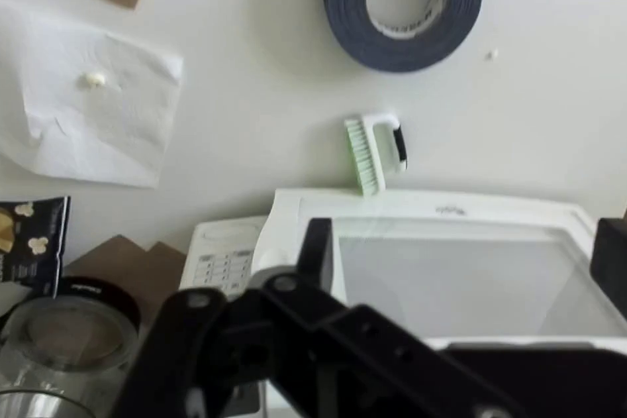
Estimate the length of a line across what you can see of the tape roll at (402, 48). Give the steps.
Actual size ≈ 15.0 cm
Edges: (325, 6), (480, 6)
Size in the image = 480 - 325 = 155 px
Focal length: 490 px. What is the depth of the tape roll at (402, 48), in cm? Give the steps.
Distance from the camera = focal length * actual size / size in the image = 490 * 15.0 / 155 = 47.4 cm
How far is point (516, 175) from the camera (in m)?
0.649
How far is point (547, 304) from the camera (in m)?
0.520
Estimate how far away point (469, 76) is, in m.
0.561
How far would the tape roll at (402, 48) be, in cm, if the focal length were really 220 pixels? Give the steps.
Distance from the camera = focal length * actual size / size in the image = 220 * 15.0 / 155 = 21.3 cm
